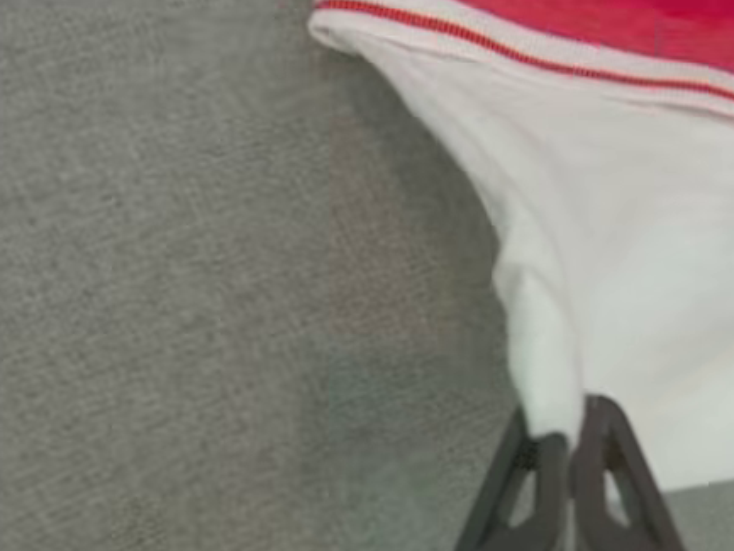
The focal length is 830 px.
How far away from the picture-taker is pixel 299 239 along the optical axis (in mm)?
197

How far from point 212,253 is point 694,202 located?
0.368ft

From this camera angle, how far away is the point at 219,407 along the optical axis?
0.191 metres

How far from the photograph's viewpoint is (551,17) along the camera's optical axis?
208 mm

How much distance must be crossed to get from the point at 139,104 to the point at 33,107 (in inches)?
0.82

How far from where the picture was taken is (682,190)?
0.638 feet

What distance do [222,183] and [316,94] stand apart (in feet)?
0.097

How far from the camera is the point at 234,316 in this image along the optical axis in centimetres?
19.3

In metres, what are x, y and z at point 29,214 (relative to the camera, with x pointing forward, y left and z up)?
(0.192, 0.068, 0.012)

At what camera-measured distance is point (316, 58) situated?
20.3 cm

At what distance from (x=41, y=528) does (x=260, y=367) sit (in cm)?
5.5

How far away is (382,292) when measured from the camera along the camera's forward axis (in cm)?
19.8

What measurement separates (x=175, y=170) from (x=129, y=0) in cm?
3.8

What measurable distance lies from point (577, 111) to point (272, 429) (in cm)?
10.4

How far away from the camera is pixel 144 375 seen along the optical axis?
0.190 meters

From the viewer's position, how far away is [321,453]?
19.3cm

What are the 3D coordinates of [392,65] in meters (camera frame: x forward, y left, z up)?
(0.191, -0.006, 0.046)

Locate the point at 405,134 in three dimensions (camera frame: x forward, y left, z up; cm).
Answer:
(20.3, -1.0, 3.3)
